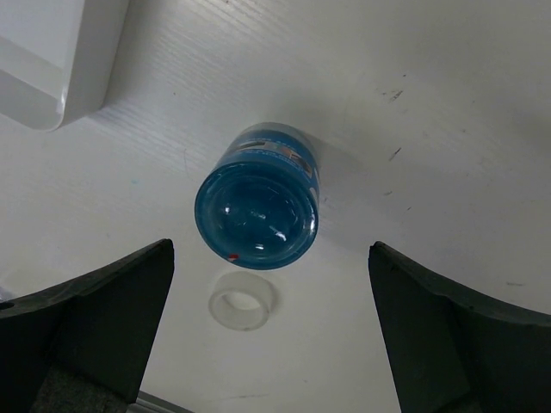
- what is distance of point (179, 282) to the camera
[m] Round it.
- 0.29 m.
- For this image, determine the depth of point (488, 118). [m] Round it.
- 0.20 m.
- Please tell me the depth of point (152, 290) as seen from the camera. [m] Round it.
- 0.13 m.
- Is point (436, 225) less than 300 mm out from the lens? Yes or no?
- Yes.
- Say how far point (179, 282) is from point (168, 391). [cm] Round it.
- 17 cm.
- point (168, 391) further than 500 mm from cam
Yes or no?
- No.
